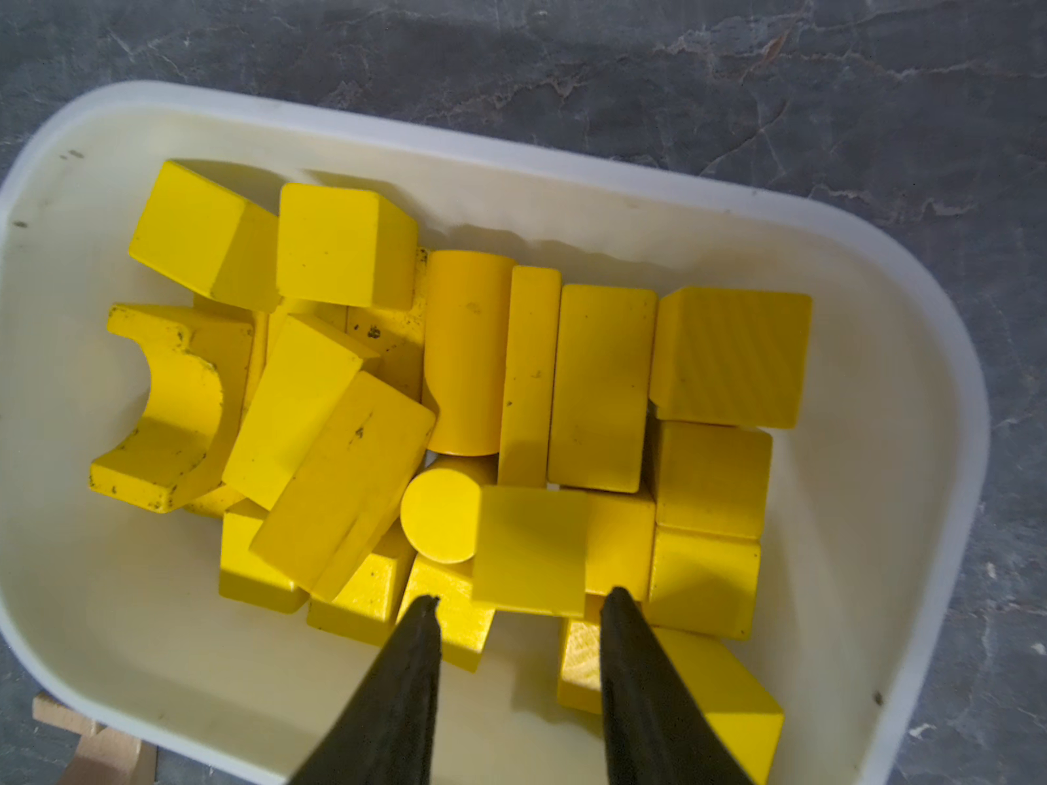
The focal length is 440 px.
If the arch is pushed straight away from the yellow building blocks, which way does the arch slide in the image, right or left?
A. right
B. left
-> B
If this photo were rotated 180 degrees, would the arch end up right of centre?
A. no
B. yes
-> B
